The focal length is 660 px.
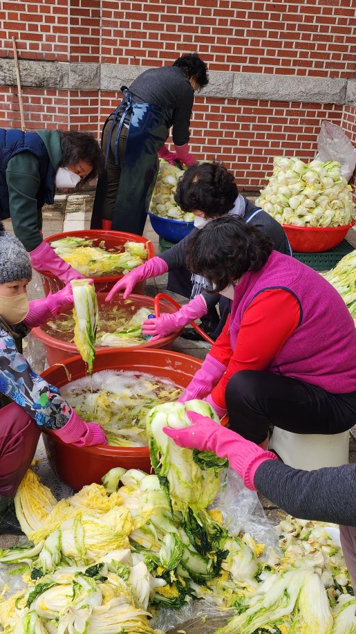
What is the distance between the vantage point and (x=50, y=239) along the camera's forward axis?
5.35 metres

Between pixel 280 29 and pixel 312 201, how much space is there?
3.59m

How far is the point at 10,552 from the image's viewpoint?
2.82 metres

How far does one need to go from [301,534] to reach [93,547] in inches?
40.4

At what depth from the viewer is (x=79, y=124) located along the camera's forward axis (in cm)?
871

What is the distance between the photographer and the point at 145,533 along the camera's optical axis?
278 cm

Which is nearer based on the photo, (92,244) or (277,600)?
(277,600)

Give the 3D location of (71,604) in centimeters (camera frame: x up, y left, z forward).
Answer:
(-98, 36, 221)

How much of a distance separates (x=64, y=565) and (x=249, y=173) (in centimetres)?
748

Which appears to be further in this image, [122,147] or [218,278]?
[122,147]

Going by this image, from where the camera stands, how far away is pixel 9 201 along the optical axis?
4.18m

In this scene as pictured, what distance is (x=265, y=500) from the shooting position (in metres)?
3.50

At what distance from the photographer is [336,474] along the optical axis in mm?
2085

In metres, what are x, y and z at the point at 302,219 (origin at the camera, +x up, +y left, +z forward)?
(0.92, -1.17, 6.25)

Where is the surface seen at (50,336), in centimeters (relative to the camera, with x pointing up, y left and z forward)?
(-13, 81, 414)

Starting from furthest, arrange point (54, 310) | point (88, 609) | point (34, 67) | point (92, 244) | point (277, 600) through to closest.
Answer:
point (34, 67)
point (92, 244)
point (54, 310)
point (277, 600)
point (88, 609)

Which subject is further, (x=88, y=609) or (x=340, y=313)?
(x=340, y=313)

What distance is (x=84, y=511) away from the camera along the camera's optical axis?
2901 mm

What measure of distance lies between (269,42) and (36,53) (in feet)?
9.91

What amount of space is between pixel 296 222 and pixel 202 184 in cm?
251

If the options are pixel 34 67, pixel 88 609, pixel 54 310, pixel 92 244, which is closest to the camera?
pixel 88 609

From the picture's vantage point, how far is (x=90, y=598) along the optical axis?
221cm

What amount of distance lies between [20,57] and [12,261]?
6391 mm
